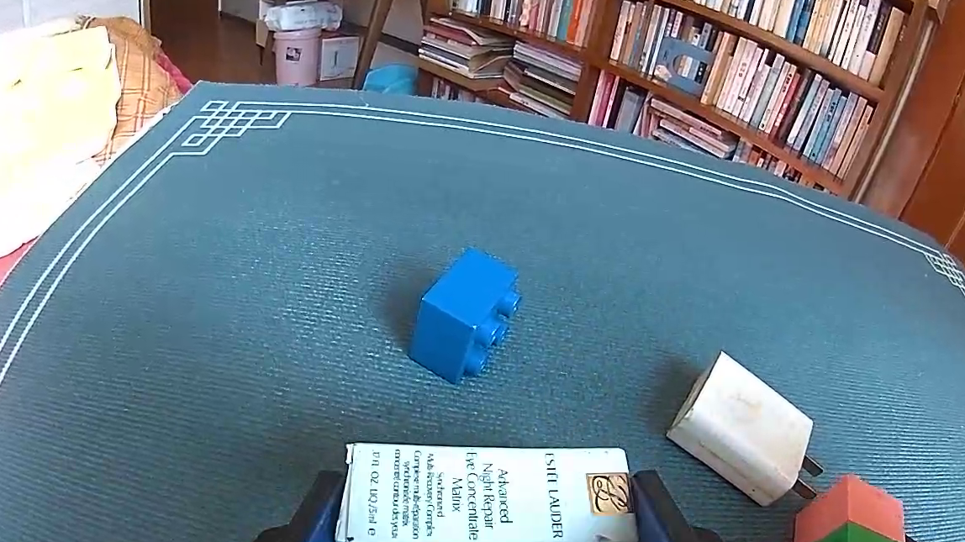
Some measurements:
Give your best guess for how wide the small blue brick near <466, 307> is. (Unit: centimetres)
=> ~3cm
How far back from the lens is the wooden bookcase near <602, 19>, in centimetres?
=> ~122cm
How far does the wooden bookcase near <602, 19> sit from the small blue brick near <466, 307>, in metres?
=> ~1.44m
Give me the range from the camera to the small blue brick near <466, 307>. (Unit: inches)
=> ~6in
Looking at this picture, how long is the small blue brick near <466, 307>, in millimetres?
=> ~43mm
